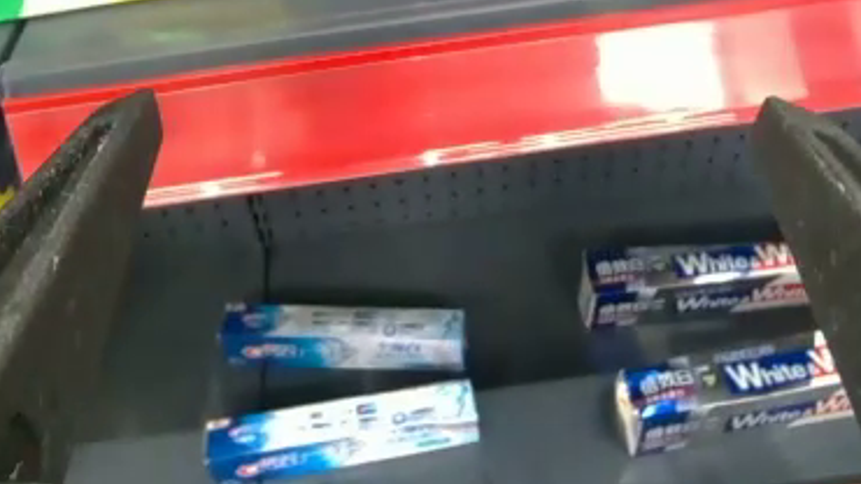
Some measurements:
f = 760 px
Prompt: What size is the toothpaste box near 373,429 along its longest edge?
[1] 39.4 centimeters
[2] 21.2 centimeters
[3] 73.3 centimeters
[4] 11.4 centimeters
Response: [2]

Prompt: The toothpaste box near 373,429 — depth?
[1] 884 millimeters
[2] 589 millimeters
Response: [2]

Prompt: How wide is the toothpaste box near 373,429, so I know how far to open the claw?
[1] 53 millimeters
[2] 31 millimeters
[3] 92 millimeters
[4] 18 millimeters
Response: [1]

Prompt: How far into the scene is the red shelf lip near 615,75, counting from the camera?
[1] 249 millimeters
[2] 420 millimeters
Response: [1]

